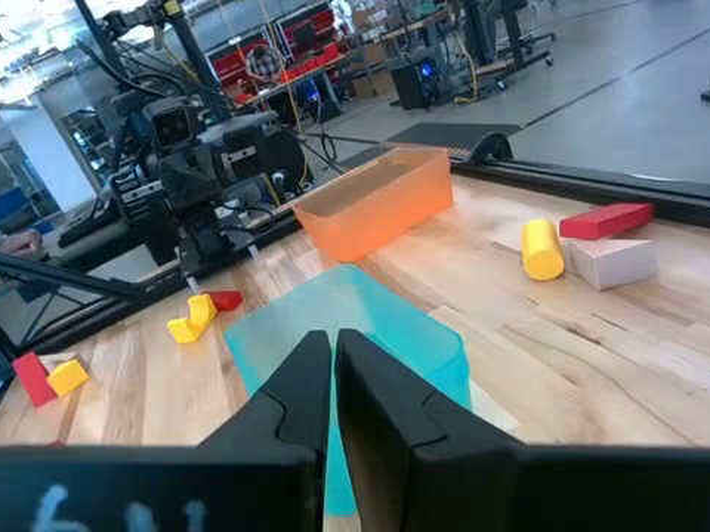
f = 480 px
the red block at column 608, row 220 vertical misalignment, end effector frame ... 4cm down
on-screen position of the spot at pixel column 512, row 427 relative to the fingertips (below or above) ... below
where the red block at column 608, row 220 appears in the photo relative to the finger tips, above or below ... above
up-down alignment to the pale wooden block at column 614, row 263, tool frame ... 6cm down
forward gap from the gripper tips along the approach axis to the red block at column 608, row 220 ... 27cm
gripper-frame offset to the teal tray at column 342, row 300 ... 4cm to the right, 13cm down, 30cm forward
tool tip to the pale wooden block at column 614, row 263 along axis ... 23cm
